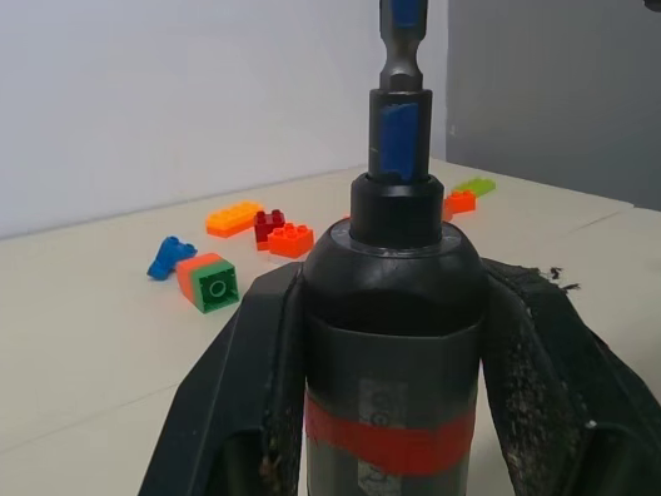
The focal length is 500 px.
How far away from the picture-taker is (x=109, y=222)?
60.5 cm

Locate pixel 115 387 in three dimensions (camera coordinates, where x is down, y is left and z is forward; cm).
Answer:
(8.5, 13.1, 30.7)

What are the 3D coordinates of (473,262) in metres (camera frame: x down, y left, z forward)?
(0.002, -0.025, 0.085)

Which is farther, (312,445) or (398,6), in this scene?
(312,445)

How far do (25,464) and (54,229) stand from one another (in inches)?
15.64

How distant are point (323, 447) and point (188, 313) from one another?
0.312 metres

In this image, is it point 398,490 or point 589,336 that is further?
point 398,490

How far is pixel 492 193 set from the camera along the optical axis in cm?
63.2

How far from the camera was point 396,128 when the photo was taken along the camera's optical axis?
8.0 centimetres

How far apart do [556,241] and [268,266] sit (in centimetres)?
28.1

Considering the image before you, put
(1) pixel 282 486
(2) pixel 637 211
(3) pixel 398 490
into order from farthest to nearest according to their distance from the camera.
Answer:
(2) pixel 637 211 → (3) pixel 398 490 → (1) pixel 282 486

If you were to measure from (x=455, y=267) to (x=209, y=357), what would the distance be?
0.135ft

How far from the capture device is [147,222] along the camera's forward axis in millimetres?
597

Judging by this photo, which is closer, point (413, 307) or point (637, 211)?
point (413, 307)

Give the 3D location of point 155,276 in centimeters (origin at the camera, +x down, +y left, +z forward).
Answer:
(2.5, 15.4, 44.2)

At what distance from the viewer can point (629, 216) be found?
20.80 inches

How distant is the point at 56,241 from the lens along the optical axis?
1.823ft

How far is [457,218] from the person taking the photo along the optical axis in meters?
0.544

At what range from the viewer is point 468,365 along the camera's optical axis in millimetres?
85

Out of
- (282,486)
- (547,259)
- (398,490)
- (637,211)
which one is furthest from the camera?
(637,211)

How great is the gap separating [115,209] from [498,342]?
614mm

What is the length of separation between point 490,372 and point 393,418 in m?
0.019

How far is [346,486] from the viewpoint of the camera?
0.091m
